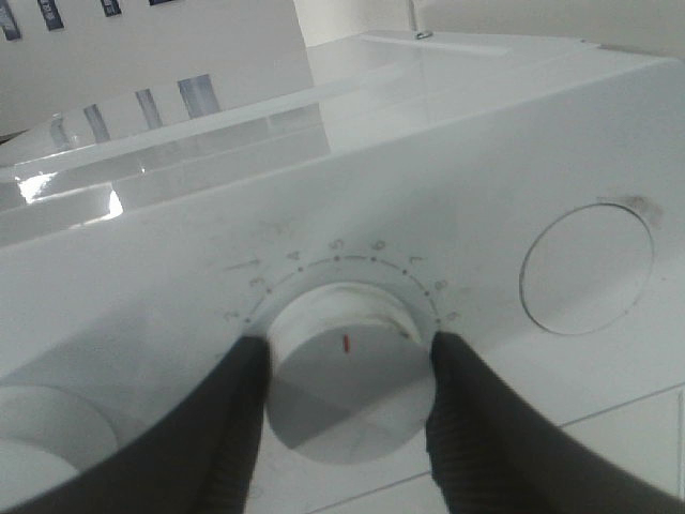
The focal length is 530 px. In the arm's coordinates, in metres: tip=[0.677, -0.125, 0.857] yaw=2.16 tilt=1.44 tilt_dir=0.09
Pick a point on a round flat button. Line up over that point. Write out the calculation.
Round flat button: at (588, 269)
Where the gripper would land: (343, 375)
Error right in the picture: about -0.007 m (measured parallel to the ground, though from here the point appears right of the landing spot)
Error up in the picture: about -0.006 m (measured parallel to the ground, though from here the point appears above the landing spot)
Picture right, in the arm's axes = (cos(yaw), sin(yaw)) = (cos(2.16), sin(2.16)) = (-0.556, 0.831)
Picture up, in the arm's axes = (-sin(yaw), cos(yaw)) = (-0.831, -0.556)
Move = error right * picture right + error up * picture up = -0.007 * (-0.556, 0.831) + (-0.006) * (-0.831, -0.556) = (0.009, -0.002) m
New position = tip + move = (0.677, -0.125) + (0.009, -0.002) = (0.686, -0.127) m
Distance to move = sqrt(0.009^2 + (-0.002)^2) = 0.009 m
Lined up to begin with (within 0.02 m)? 0.009 < 0.02, so yes
